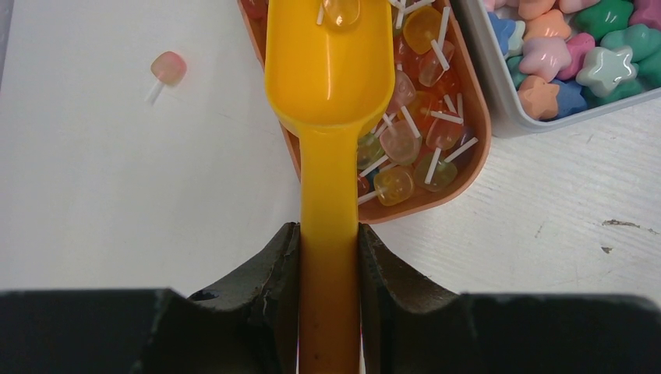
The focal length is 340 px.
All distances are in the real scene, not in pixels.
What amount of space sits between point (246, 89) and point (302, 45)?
10.1 cm

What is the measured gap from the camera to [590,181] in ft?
0.62

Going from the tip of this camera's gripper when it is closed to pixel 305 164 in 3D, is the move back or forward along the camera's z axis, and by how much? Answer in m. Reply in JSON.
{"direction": "back", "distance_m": 0.018}

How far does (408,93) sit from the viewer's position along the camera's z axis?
0.18 metres

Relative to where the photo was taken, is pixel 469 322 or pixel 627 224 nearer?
pixel 469 322

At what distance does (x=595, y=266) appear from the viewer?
0.636ft

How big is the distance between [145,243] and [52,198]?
0.332 feet

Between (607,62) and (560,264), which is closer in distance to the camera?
(607,62)

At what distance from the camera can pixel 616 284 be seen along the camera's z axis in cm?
19.2

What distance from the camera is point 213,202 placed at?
25.0cm

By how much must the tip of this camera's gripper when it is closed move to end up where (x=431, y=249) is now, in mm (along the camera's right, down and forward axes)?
(63, 20, 66)

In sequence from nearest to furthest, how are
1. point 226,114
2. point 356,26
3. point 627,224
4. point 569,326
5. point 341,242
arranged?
point 569,326, point 341,242, point 356,26, point 627,224, point 226,114

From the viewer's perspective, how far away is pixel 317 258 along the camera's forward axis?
0.12m

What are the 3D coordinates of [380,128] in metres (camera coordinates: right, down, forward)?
(0.026, -0.035, 0.194)

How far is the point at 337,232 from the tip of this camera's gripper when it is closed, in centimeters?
2.8

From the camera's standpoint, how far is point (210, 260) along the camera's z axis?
25.7 centimetres

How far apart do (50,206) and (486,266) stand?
1.160 ft

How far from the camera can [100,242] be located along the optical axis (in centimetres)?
28.2

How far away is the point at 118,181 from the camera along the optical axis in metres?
0.27

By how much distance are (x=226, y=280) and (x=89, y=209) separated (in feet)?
0.87

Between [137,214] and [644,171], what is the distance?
1.115ft

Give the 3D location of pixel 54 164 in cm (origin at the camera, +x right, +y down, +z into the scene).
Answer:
(-24.0, -2.2, 28.5)

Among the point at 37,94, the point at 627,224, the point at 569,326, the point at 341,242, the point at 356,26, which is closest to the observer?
the point at 569,326

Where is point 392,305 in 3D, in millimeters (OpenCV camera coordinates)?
(11, 21, 62)

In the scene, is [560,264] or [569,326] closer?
[569,326]

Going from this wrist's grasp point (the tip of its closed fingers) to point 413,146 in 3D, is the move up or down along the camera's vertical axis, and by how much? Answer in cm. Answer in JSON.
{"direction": "up", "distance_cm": 4.2}

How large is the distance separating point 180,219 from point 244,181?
64 millimetres
